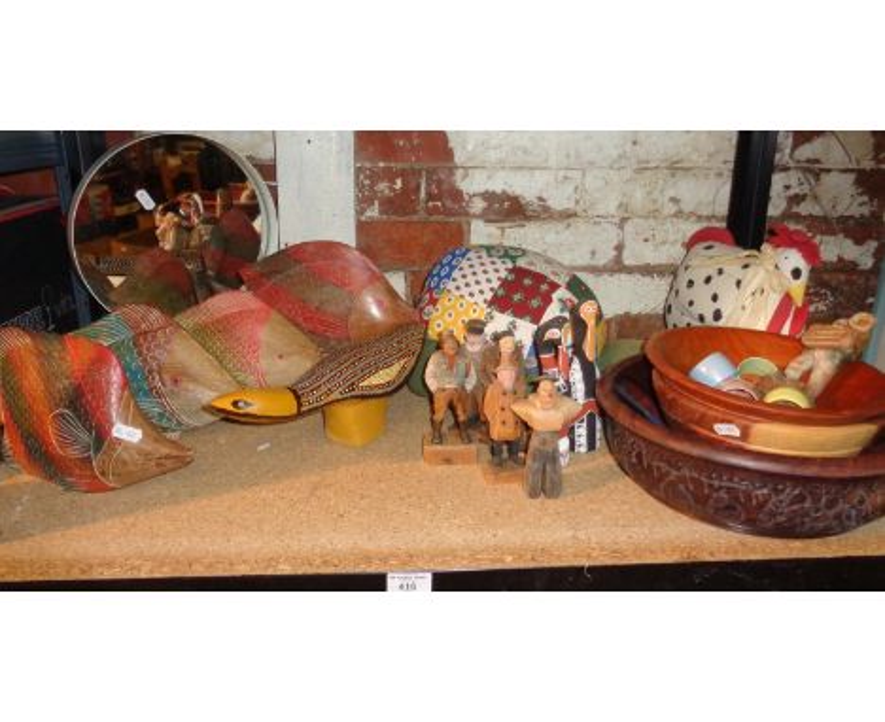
Is the yellow wooden stand at (356,420) more remote from the camera than the spot at pixel (821,439)?
yes

Which is farther away in this picture, the spot at pixel (451,195) or the carved wooden figure at (545,437)?
the spot at pixel (451,195)

What is the depth value of the small painted figurine at (573,371)?
143 centimeters

